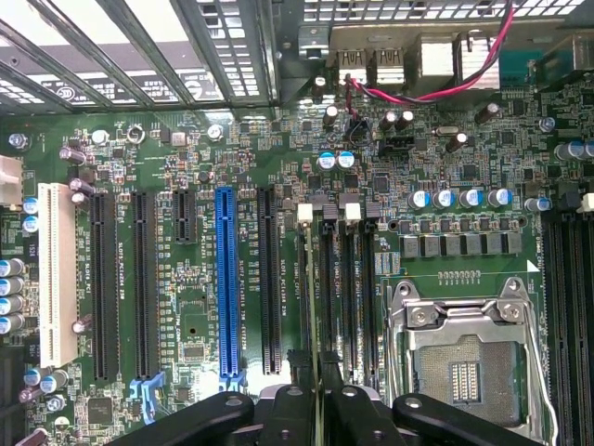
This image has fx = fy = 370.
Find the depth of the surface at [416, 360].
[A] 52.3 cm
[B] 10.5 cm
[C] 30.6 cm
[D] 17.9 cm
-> D
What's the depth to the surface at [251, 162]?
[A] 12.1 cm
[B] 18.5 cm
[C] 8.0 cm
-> B
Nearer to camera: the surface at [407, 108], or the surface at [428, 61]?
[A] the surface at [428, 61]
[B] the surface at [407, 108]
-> A
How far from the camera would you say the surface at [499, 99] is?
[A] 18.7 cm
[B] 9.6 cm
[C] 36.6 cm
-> A
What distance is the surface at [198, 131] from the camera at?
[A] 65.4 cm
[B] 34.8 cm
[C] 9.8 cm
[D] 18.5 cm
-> D
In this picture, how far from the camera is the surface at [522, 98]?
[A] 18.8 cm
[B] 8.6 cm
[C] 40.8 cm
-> A
